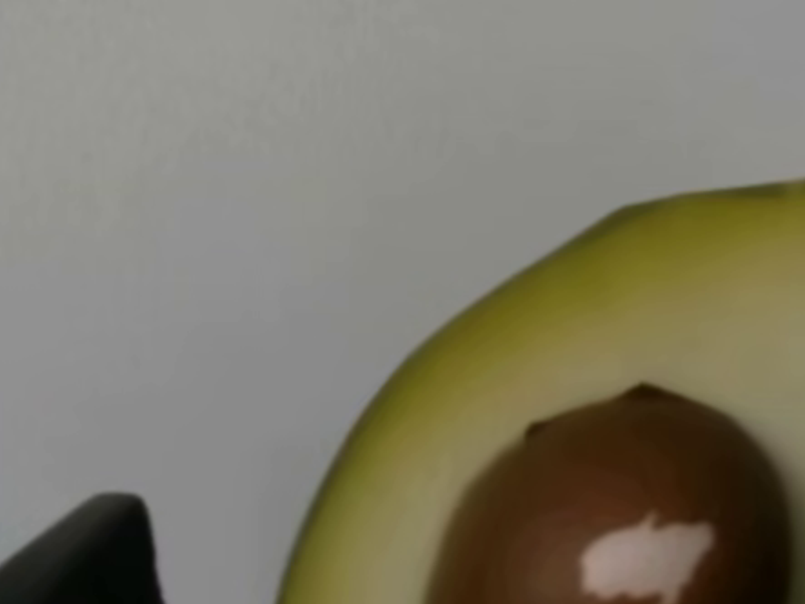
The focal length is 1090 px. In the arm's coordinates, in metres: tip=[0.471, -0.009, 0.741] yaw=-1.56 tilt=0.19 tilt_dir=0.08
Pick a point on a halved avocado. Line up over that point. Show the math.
Halved avocado: at (707, 408)
Spot straight below the gripper: (562, 534)
Error right in the image: about 0.015 m
Error up in the image: about 0.016 m
Image right, in the arm's axes = (cos(yaw), sin(yaw)) = (cos(-1.56), sin(-1.56)) = (0.011, -1.000)
Image up, in the arm's axes = (-sin(yaw), cos(yaw)) = (1.000, 0.011)
Move = error right * image right + error up * image up = 0.015 * (0.011, -1.000) + 0.016 * (1.000, 0.011) = (0.016, -0.015) m
Target = tip + move = (0.471, -0.009) + (0.016, -0.015) = (0.487, -0.024) m
Distance to move = sqrt(0.016^2 + (-0.015)^2) = 0.022 m
Lined up to begin with (within 0.02 m)? 0.022 >= 0.02, so no
